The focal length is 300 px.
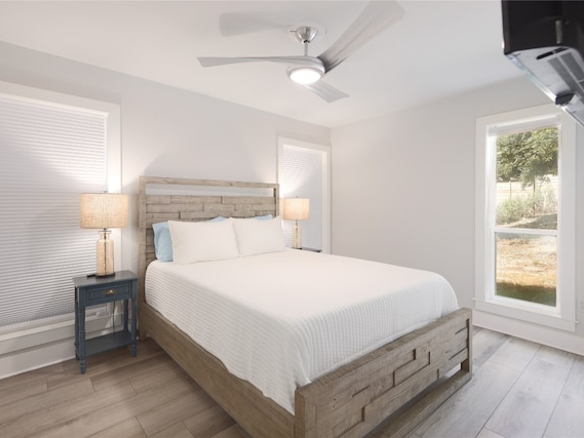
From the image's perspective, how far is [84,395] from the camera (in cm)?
205

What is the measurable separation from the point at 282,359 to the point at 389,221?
3165 mm

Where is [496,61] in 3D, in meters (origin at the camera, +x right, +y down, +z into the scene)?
(1.78, -1.38, 2.65)

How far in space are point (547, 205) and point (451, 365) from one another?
203 centimetres

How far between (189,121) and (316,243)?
2.60m

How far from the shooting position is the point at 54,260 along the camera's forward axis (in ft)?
8.30

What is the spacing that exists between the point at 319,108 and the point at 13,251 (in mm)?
3465

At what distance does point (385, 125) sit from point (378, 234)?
1512 mm

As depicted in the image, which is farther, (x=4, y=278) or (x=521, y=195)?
(x=521, y=195)

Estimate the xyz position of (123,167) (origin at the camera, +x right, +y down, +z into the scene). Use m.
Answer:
(-1.64, -0.50, 2.87)

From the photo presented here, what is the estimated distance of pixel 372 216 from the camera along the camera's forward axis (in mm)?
4345

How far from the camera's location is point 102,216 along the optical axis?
2406mm

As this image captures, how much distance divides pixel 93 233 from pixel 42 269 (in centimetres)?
47

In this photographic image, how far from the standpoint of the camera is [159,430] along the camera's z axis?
5.64 feet

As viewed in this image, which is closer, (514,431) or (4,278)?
(514,431)

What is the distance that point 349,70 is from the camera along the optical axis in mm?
2814

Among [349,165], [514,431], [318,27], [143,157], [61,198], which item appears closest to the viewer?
[514,431]

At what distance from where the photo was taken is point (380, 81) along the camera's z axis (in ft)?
10.1

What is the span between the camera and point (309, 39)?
2.22m

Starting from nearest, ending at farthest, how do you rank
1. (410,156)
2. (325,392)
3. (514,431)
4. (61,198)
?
(325,392) < (514,431) < (61,198) < (410,156)

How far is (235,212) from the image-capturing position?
3.65m

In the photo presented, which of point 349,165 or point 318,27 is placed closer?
point 318,27

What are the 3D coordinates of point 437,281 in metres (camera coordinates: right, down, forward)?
(1.05, 0.45, 2.19)
